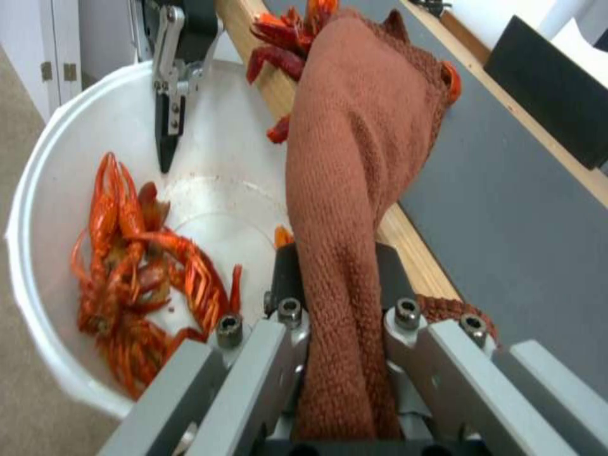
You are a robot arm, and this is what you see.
Is pixel (10, 327) or pixel (382, 332) the nearer one? Pixel (382, 332).
quick q: pixel (149, 140) under 100 mm from the cam? Return a boolean. False
What's the distance from my viewpoint to pixel (125, 144) in mm? No need to be exact. 247 mm.
what is distance of pixel (69, 41) to the camera
(Unit: mm) No need to be exact. 935 mm.
Which lies at the greater depth: pixel (99, 54) or pixel (416, 324)? Pixel (99, 54).
In three-dimensional space, how far apart are pixel (10, 327) and pixel (99, 54) in mm? No need to be exact. 795 mm.
